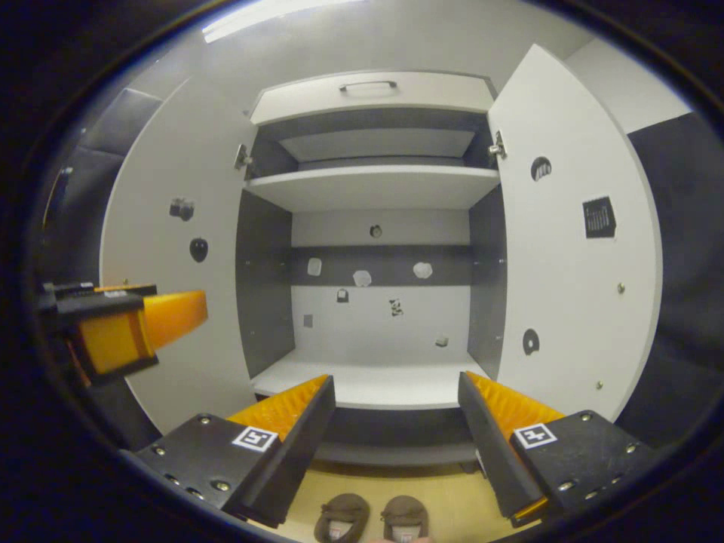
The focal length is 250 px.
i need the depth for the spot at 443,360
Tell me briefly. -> That's 57 cm.
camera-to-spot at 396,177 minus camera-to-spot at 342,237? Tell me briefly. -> Looks like -26 cm.
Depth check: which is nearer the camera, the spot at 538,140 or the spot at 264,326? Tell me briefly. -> The nearer one is the spot at 538,140.
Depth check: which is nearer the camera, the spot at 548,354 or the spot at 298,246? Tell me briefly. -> The spot at 548,354 is the nearer one.
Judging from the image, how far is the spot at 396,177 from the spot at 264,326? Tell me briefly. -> It's about 45 cm.
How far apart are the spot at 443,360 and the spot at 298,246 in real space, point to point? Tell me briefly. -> Just about 53 cm.
